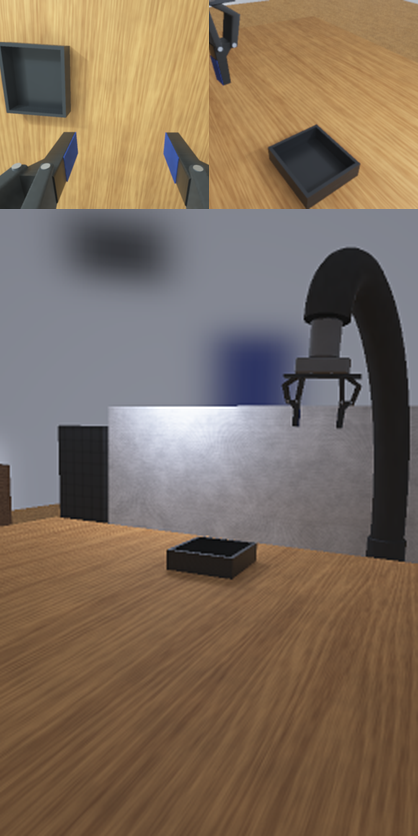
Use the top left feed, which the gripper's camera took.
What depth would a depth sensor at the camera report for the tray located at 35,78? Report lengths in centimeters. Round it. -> Approximately 40cm.
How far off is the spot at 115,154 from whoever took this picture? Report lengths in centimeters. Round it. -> Approximately 45cm.
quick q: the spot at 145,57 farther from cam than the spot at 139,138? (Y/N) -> N.
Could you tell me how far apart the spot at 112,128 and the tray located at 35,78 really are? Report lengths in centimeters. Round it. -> Approximately 20cm.
